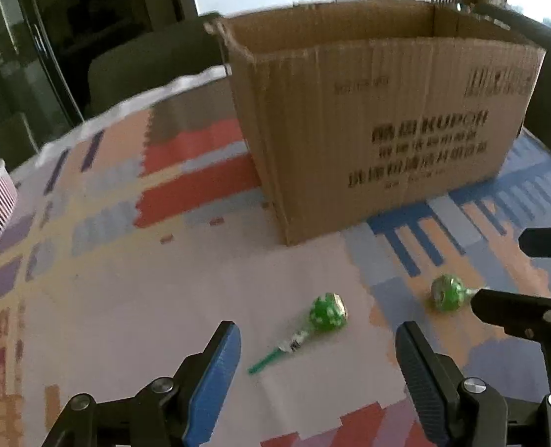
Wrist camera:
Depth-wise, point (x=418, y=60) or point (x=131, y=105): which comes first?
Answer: Point (x=418, y=60).
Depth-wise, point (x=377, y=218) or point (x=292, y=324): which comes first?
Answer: Point (x=292, y=324).
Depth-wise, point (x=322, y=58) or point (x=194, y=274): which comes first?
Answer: Point (x=322, y=58).
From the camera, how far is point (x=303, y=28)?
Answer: Roughly 23.8 centimeters.
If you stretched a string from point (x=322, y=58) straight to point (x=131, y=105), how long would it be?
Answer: Roughly 53.3 centimeters.
